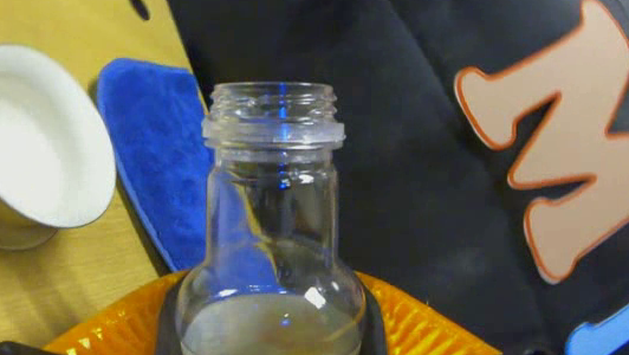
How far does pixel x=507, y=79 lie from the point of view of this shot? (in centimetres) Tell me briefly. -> The estimated depth of pixel x=507, y=79 from the camera is 47.7 centimetres.
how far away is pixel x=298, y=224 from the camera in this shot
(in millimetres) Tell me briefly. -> Pixel x=298, y=224 sits 108 millimetres from the camera.
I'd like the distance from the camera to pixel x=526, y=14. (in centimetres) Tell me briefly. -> The estimated depth of pixel x=526, y=14 from the camera is 47.0 centimetres.
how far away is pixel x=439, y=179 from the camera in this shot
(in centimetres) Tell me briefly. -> The range from the camera to pixel x=439, y=179 is 50.9 centimetres.
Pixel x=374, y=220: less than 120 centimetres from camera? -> Yes
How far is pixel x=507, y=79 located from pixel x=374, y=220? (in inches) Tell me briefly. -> As the crow flies, pixel x=507, y=79 to pixel x=374, y=220 is 11.7 inches.
